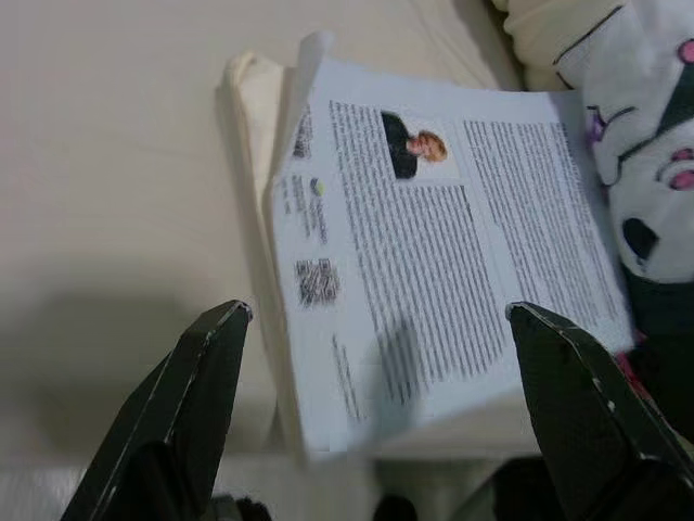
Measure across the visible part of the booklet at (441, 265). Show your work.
Physical size ~ 16.0 cm
Endpoints: (400, 77), (472, 408)
Size in the image = sqrt((472 - 400)**2 + (408 - 77)**2) = 339 px
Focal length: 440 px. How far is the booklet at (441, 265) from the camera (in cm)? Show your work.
Distance from the camera = focal length * physical size / size in the image = 440 * 16.0 / 339 = 20.8 cm
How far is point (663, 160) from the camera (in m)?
0.213
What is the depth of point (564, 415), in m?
0.083
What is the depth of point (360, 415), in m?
0.152
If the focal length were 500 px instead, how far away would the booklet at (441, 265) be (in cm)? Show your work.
Distance from the camera = focal length * physical size / size in the image = 500 * 16.0 / 339 = 23.6 cm
